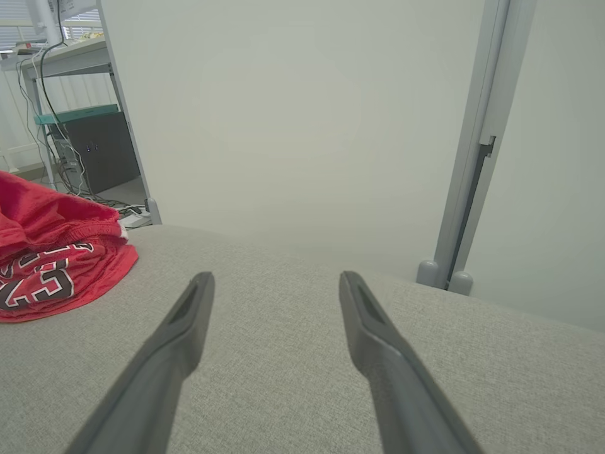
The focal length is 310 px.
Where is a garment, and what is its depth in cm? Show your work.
Position in the image: (45, 264)
Opposite edges: (40, 317), (66, 194)
Apparent size = √((66 - 40)² + (317 - 194)²) = 126 px
Actual size ≈ 15.6 cm
Distance = focal length × actual size / apparent size = 310 × 15.6 / 126 = 38.4 cm
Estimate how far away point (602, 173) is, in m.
0.437
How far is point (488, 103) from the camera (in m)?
0.493
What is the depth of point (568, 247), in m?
0.501
